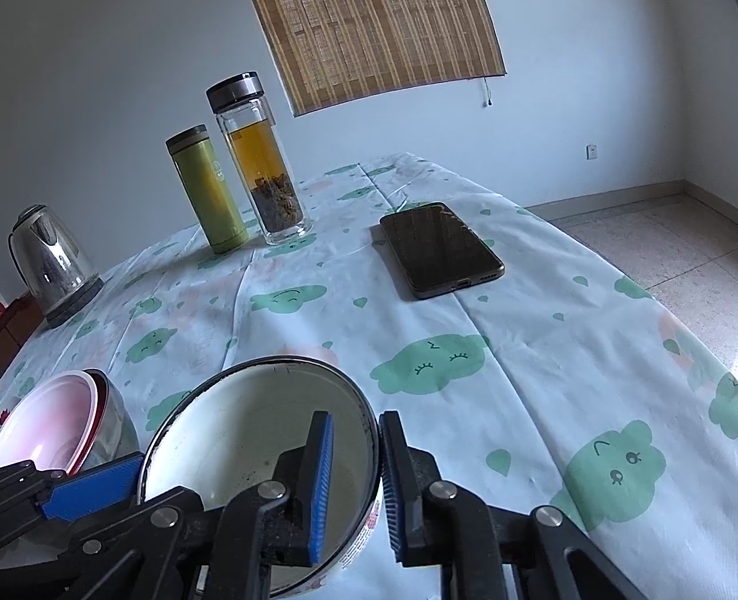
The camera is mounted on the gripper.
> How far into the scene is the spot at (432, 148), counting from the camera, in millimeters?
1724mm
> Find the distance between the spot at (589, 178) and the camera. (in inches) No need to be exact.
74in
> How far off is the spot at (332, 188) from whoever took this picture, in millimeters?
575mm
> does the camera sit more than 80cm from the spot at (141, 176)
Yes
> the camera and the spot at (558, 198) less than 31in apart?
No
